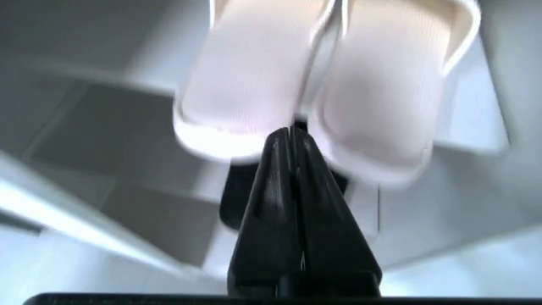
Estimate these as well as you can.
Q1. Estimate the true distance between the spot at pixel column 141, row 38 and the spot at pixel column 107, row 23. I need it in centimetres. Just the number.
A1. 3.6

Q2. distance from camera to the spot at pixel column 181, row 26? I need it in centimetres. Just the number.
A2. 22.8

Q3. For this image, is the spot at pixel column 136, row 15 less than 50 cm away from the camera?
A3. Yes.

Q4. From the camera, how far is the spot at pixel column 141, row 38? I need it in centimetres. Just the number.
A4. 21.9

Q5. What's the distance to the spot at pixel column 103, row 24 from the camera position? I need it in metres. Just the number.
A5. 0.227

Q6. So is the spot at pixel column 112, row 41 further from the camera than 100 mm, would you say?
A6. Yes.

